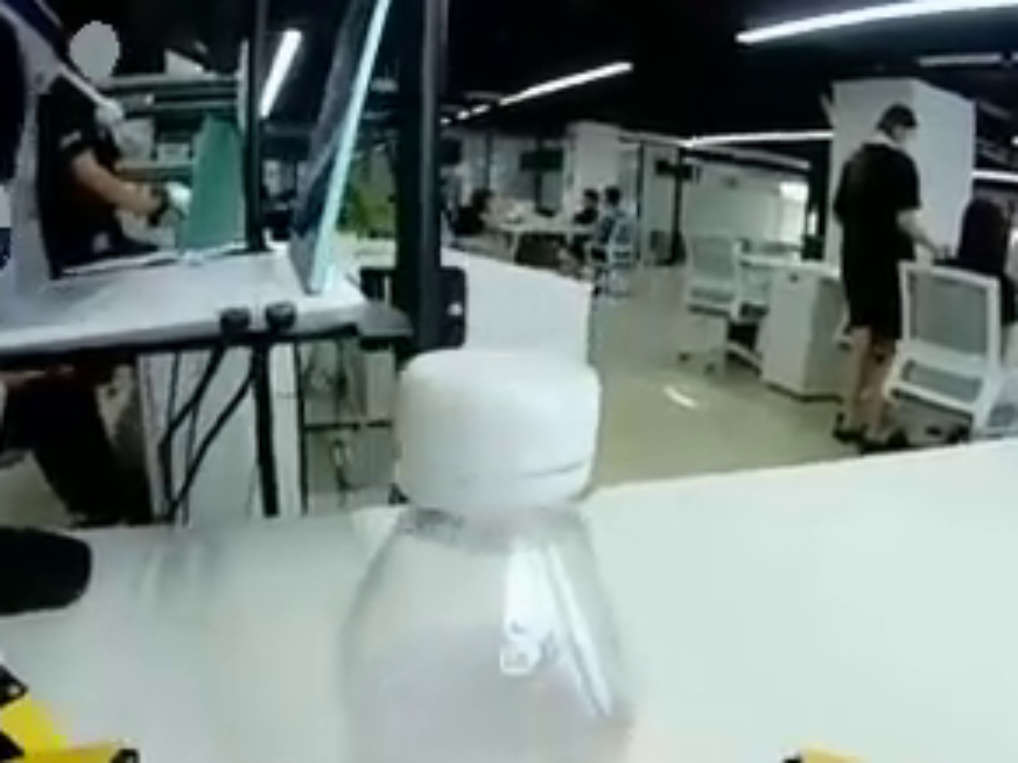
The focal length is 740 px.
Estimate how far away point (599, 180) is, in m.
4.996
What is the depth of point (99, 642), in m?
0.328
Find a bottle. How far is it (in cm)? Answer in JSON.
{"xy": [488, 691], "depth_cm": 12.0}
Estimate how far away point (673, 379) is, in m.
3.888
